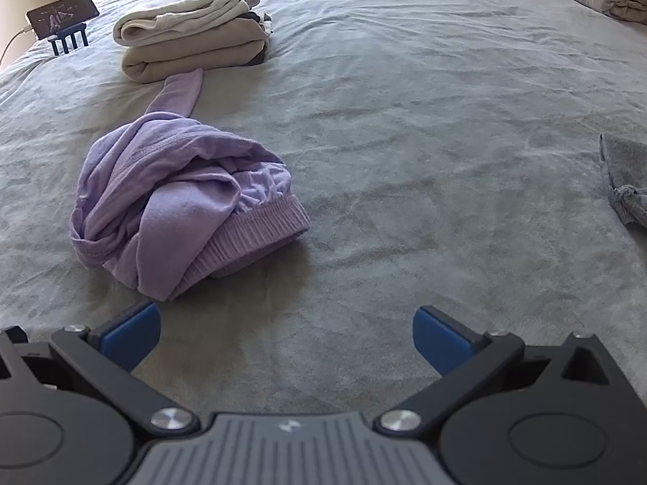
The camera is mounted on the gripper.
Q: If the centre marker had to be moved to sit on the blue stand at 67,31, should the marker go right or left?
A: left
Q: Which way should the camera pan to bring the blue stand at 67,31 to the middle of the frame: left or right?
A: left
